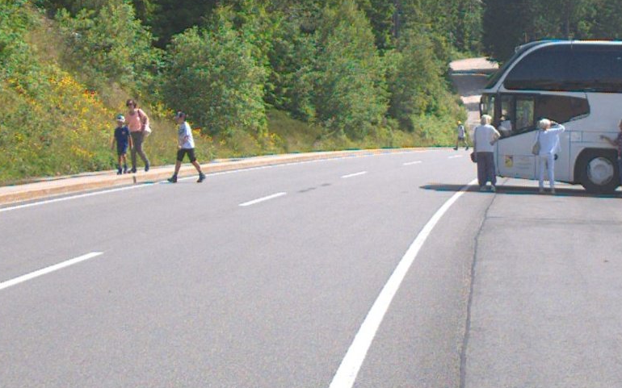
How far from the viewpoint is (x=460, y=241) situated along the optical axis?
16.4 metres

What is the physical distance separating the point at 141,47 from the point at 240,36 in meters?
6.16

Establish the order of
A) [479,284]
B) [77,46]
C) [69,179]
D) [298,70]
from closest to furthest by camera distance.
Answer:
[479,284], [69,179], [77,46], [298,70]

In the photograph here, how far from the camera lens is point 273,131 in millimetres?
60498

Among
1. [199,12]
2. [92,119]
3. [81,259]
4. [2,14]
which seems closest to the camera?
[81,259]

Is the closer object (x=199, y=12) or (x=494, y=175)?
(x=494, y=175)

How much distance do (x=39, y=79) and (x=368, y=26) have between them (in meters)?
40.5

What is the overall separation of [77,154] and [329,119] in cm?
3458

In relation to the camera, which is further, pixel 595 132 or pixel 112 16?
pixel 112 16

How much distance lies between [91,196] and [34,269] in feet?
37.5

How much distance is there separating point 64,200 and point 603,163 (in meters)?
12.9

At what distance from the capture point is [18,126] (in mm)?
32048

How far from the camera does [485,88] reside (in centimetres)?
3050

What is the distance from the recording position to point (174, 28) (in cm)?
5684

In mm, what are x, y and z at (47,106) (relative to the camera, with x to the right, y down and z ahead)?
(-7270, -2330, 36247)

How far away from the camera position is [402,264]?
1369 centimetres

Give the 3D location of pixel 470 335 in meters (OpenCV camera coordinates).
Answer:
(1.14, 0.96, 9.38)

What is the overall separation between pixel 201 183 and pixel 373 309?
1883 centimetres

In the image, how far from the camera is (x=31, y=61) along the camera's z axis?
37.5 metres

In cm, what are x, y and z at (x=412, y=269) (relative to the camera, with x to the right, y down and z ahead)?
(103, 73, 1331)

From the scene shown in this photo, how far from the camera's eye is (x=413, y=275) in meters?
12.8

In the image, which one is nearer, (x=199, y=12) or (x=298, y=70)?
(x=199, y=12)

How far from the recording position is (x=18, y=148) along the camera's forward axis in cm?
3057
